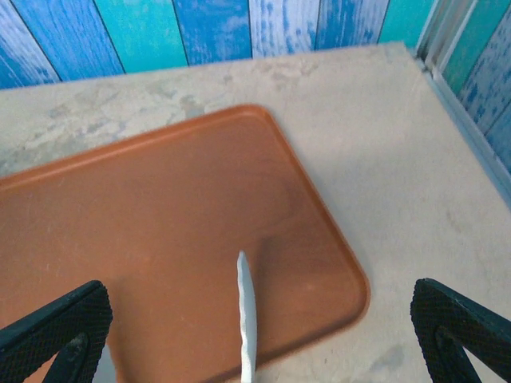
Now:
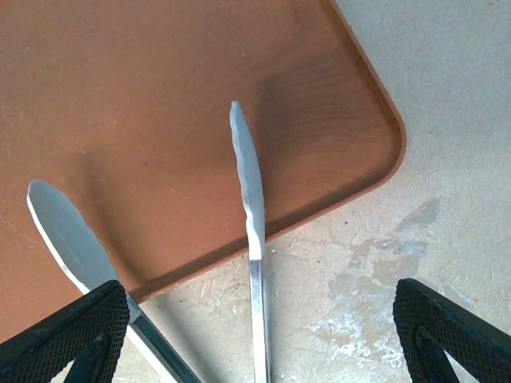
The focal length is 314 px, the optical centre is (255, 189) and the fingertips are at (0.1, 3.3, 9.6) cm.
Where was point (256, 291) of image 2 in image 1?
out of view
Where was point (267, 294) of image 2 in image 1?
out of view
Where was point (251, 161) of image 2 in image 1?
[250, 297]
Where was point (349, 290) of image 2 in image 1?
out of view
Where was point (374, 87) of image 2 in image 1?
[345, 249]
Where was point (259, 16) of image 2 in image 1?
[264, 193]
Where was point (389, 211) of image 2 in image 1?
[362, 353]
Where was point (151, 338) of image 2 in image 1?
out of view
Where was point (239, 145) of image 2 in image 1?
[242, 283]
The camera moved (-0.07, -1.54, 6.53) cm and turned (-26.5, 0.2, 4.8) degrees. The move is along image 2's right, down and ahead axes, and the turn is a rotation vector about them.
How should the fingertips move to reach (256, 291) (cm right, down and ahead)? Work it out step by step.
Same point in image 1: out of view, so can't triangulate
Depth: about 19.5 cm
Right of the camera = (x - centre x) * depth / focal length = (256 - 255) * 19.5 / 314 = 0.1 cm
Down from the camera = (y - centre y) * depth / focal length = (291 - 189) * 19.5 / 314 = 6.3 cm
Offset = (right, down, depth) - fingertips = (0.1, 6.3, 19.5) - (0.1, 3.3, 9.6) = (0.0, 3.0, 9.9) cm
Would the fingertips close on that exact spot? no
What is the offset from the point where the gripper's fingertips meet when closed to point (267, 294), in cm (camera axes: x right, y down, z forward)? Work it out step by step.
Same point in image 1: out of view, so can't triangulate
Depth: about 20.4 cm
Right of the camera = (x - centre x) * depth / focal length = (267 - 255) * 20.4 / 314 = 0.8 cm
Down from the camera = (y - centre y) * depth / focal length = (294 - 189) * 20.4 / 314 = 6.8 cm
Offset = (right, down, depth) - fingertips = (0.8, 6.8, 20.4) - (0.1, 3.3, 9.6) = (0.7, 3.5, 10.8) cm
Would the fingertips close on that exact spot? no
